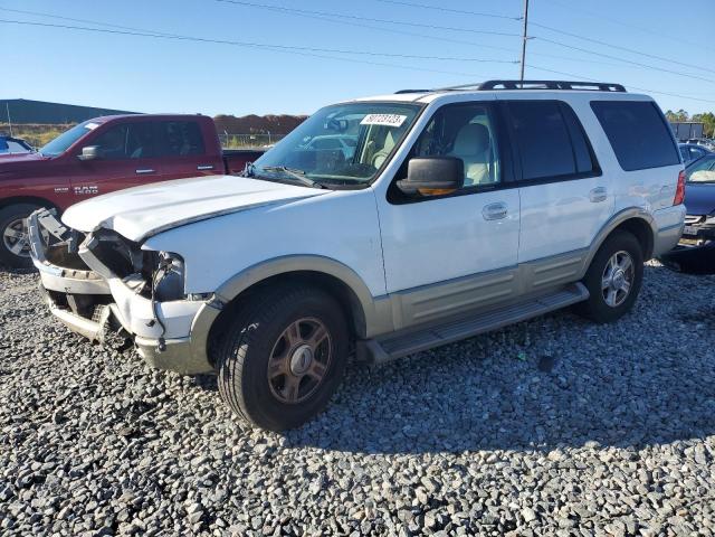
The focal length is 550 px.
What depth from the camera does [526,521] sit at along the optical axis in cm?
259

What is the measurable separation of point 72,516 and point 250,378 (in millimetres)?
1037

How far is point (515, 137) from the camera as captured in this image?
414 centimetres

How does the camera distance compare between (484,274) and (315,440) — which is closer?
(315,440)

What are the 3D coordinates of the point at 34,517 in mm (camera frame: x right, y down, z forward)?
(-1502, 1155, 2576)

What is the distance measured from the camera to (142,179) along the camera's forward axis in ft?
25.0

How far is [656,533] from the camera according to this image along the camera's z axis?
8.25 feet

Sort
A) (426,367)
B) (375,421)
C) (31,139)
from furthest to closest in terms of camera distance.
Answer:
(31,139), (426,367), (375,421)

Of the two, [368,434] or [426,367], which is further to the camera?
[426,367]

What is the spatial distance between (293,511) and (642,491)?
5.77 feet

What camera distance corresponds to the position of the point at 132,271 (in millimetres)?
3410

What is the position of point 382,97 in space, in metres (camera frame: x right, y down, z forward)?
(0.19, -1.29, 4.21)

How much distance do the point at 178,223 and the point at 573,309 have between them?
12.2 ft

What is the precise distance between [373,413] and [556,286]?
207cm

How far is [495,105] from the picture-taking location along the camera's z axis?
410cm

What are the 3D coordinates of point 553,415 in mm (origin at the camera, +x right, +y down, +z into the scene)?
(1247, 934, 3527)

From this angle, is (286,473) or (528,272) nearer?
(286,473)

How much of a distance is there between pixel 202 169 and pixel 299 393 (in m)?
5.48

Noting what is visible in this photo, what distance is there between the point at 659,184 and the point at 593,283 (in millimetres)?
1187

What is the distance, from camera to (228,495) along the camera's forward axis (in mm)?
2758

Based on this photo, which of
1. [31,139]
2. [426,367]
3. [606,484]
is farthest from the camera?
[31,139]

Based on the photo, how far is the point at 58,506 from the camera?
8.73 ft

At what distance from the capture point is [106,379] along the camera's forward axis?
12.7 feet
